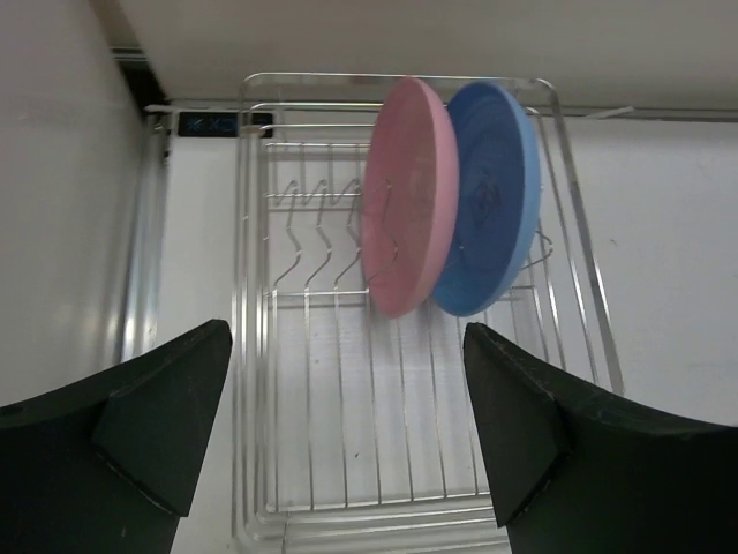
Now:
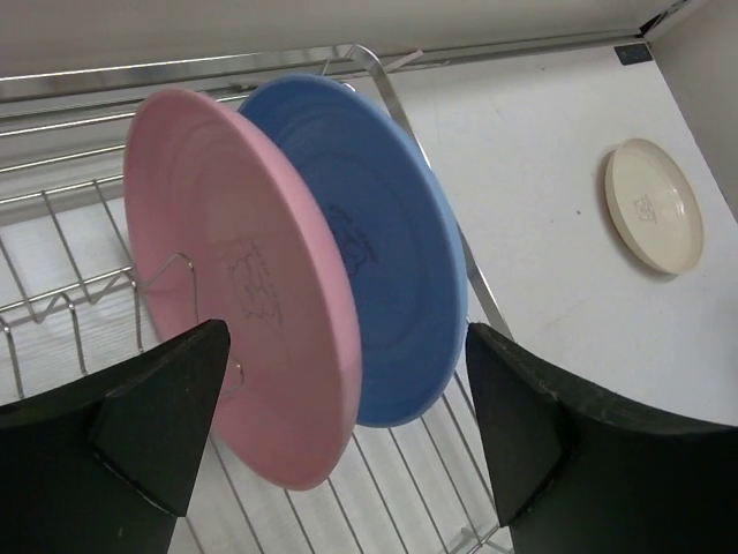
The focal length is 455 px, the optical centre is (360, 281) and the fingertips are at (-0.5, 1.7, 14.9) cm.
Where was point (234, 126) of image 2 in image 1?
[428, 100]
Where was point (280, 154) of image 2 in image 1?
[448, 122]
